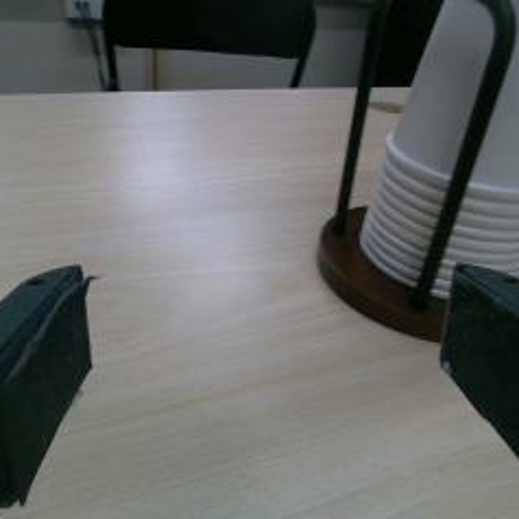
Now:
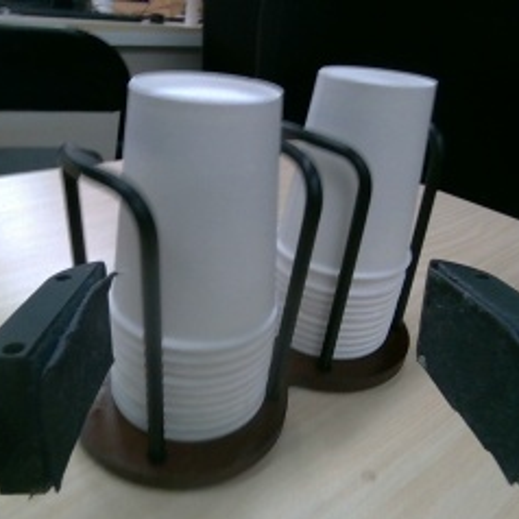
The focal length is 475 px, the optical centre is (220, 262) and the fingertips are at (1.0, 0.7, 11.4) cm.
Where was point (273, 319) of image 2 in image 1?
out of view
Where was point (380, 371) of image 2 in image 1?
out of view
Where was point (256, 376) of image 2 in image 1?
out of view
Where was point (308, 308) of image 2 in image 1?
out of view
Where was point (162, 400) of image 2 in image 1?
[444, 249]
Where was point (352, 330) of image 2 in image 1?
out of view
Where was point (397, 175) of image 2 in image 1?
out of view
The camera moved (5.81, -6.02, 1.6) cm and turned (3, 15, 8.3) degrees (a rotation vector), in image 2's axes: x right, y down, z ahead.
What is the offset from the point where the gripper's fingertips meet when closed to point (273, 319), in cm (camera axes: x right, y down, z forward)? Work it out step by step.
Same point in image 1: out of view, so can't triangulate
Depth ≈ 20.1 cm
Right of the camera = (x − centre x) × depth / focal length = (273 − 220) × 20.1 / 475 = 2.2 cm
Down from the camera = (y − centre y) × depth / focal length = (319 − 262) × 20.1 / 475 = 2.4 cm
From the fingertips = (right, down, depth) − fingertips = (2.2, 2.4, 20.1) − (1.0, 0.7, 11.4) = (1.2, 1.7, 8.7) cm
Is that point where the fingertips would close? no
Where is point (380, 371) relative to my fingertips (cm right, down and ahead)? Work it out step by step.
Same point in image 1: out of view, so can't triangulate
Depth ≈ 25.8 cm
Right of the camera = (x − centre x) × depth / focal length = (380 − 220) × 25.8 / 475 = 8.7 cm
Down from the camera = (y − centre y) × depth / focal length = (371 − 262) × 25.8 / 475 = 5.9 cm
From the fingertips = (right, down, depth) − fingertips = (8.7, 5.9, 25.8) − (1.0, 0.7, 11.4) = (7.7, 5.2, 14.4) cm
Is that point where the fingertips would close? no
